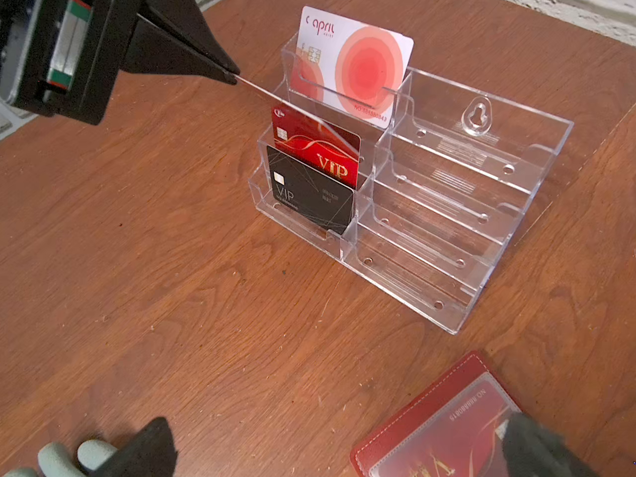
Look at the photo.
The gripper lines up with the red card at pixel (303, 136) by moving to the left.
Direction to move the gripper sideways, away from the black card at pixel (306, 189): right.
